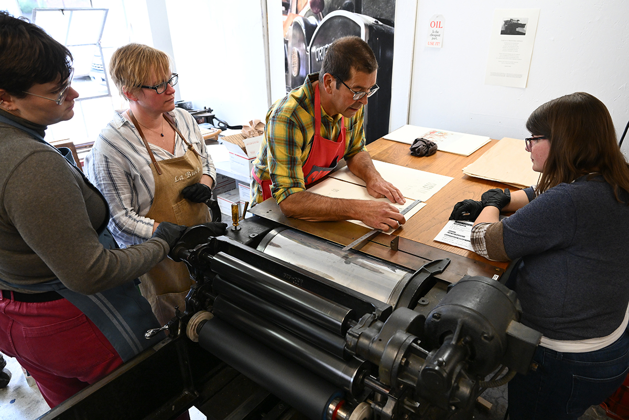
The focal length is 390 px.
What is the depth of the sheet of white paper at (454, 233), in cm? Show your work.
Endpoints: (434, 238), (470, 238)
Physical size: about 13.3 cm
Apparent size = 470 - 434 = 36 px
Distance from the camera = focal length * physical size / apparent size = 390 * 13.3 / 36 = 144.1 cm
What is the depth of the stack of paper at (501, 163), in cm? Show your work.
Endpoints: (465, 167), (535, 184)
Physical size: about 36.4 cm
Apparent size = sqrt((535 - 465)^2 + (184 - 167)^2) = 72 px
Distance from the camera = focal length * physical size / apparent size = 390 * 36.4 / 72 = 197.2 cm
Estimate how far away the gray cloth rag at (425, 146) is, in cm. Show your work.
Endpoints: (409, 148), (437, 148)
Physical size: about 15.8 cm
Apparent size = 437 - 409 = 28 px
Distance from the camera = focal length * physical size / apparent size = 390 * 15.8 / 28 = 220.1 cm
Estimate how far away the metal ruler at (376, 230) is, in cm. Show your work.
Endpoints: (345, 250), (421, 200)
Physical size: about 32.5 cm
Apparent size = sqrt((421 - 345)^2 + (250 - 200)^2) = 91 px
Distance from the camera = focal length * physical size / apparent size = 390 * 32.5 / 91 = 139.3 cm
